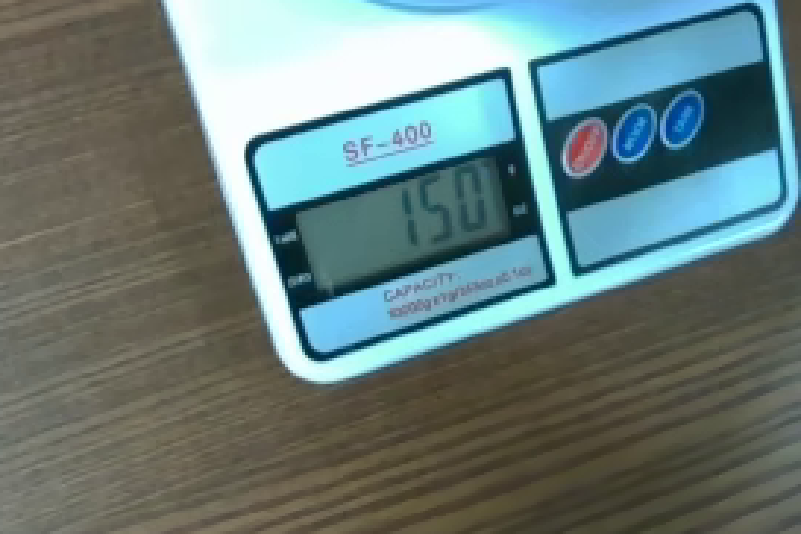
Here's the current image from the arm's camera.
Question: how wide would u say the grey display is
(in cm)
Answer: roughly 2.1 centimeters

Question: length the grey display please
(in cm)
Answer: roughly 5.0 centimeters

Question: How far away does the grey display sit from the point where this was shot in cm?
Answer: roughly 23.3 centimeters

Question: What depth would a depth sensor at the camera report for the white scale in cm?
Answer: roughly 23.6 centimeters

